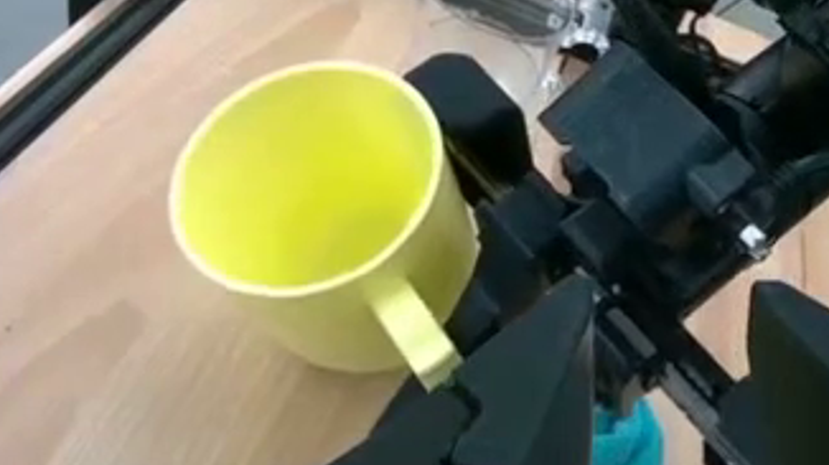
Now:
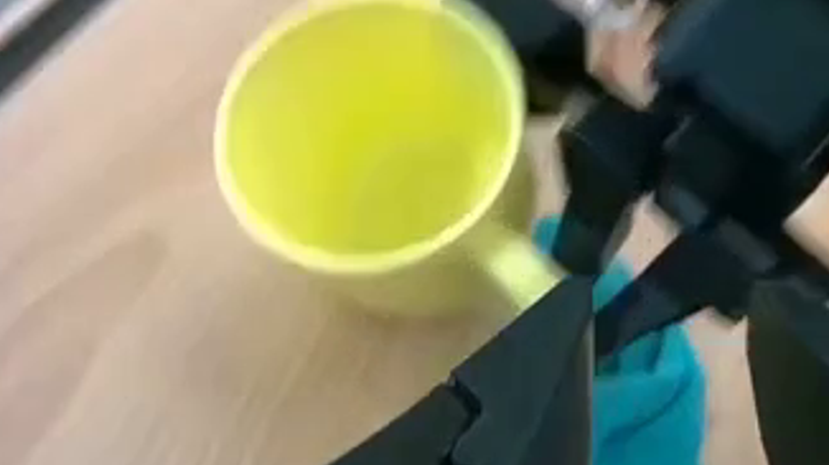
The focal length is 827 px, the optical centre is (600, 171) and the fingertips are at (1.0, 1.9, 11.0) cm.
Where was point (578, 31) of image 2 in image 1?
[517, 116]
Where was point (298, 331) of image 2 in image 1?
[266, 395]
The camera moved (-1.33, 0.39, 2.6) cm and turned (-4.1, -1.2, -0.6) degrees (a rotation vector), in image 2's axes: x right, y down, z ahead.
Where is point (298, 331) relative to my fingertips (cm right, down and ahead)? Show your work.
In image 1: (266, 395)
Lens distortion: small
With the camera's turn undone = (266, 395) rotated by (4.1, 1.2, 0.6) degrees = (289, 328)
Disparity in x = 289 − 298 = -9 px, too small to triangulate
Depth ≈ 27.8 cm
Right of the camera = (x − centre x) × depth / focal length = (298 − 600) × 27.8 / 827 = -10.2 cm
Down from the camera = (y − centre y) × depth / focal length = (331 − 171) × 27.8 / 827 = 5.4 cm
From the fingertips = (right, down, depth) − fingertips = (-10.2, 5.4, 27.8) − (1.0, 1.9, 11.0) = (-11.2, 3.5, 16.8) cm
Would closing now pinch that exact spot? no
